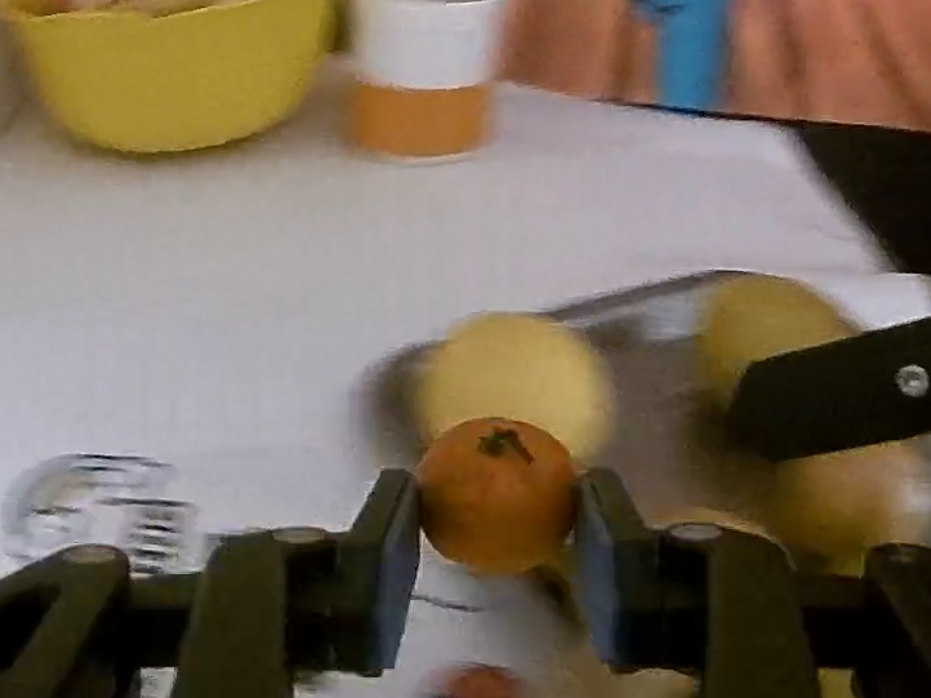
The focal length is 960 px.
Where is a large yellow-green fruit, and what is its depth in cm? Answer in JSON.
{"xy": [534, 370], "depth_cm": 27.9}
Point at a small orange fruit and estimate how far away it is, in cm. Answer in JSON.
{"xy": [498, 481], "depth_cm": 15.0}
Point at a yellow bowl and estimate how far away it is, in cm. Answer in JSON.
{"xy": [117, 79], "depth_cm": 42.8}
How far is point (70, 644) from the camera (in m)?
0.074
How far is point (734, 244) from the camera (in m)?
0.466
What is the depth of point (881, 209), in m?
0.969
